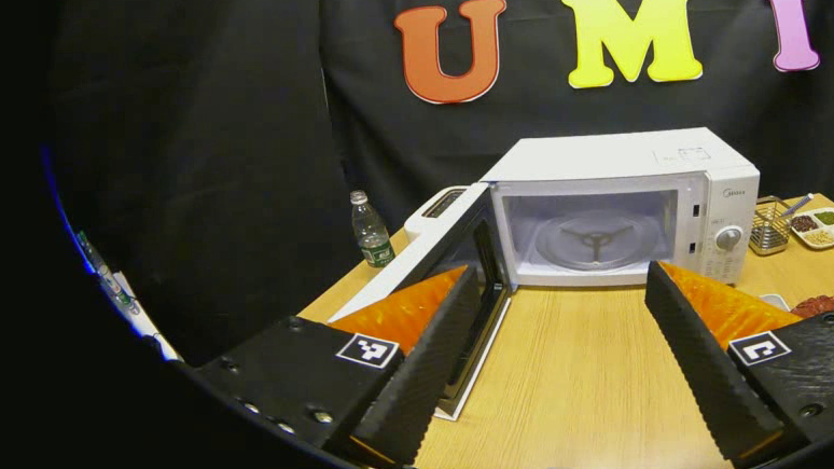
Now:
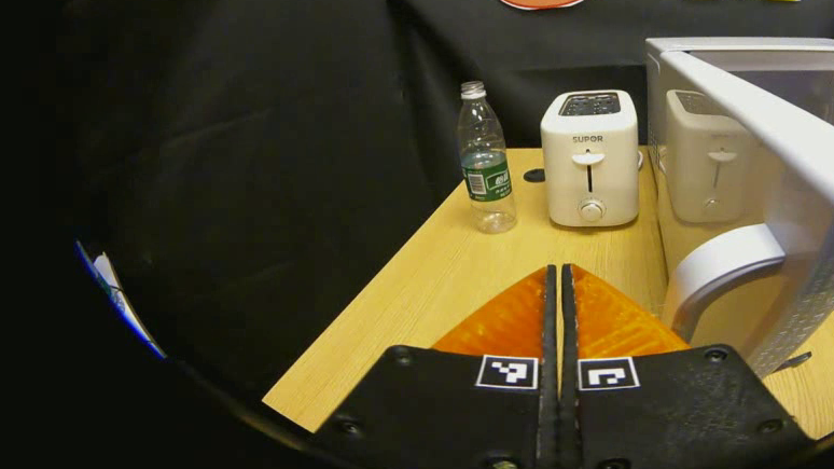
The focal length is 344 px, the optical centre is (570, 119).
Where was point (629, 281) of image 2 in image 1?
hidden
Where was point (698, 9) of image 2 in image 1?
[589, 97]
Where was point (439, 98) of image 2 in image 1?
[374, 175]
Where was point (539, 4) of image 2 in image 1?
[445, 99]
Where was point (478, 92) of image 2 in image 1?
[362, 200]
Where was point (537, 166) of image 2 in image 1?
hidden
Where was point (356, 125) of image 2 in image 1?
[309, 194]
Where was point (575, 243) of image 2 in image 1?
hidden
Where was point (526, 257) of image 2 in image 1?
hidden
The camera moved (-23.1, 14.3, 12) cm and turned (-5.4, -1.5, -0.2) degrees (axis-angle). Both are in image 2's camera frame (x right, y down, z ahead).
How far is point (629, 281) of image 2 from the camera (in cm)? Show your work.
Match in image 1: hidden, so can't triangulate
Depth by eye ~ 31.9 cm
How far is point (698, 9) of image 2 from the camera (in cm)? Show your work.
Match in image 1: (589, 97)
Lens distortion: too large to triangulate
Depth by eye ~ 71.7 cm
